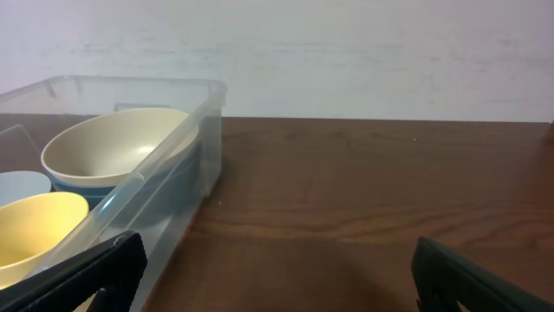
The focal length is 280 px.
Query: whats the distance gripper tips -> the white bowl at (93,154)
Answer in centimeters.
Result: 35.2
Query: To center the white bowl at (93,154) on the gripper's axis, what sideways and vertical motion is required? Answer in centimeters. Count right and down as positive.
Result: (-23.4, 7.7)
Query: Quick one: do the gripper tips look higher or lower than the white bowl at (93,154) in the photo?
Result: lower
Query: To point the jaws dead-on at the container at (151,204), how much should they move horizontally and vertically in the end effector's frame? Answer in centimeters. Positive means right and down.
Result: (-10.6, 6.7)
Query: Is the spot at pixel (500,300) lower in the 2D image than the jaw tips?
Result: yes
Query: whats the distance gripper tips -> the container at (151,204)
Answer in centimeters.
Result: 17.8
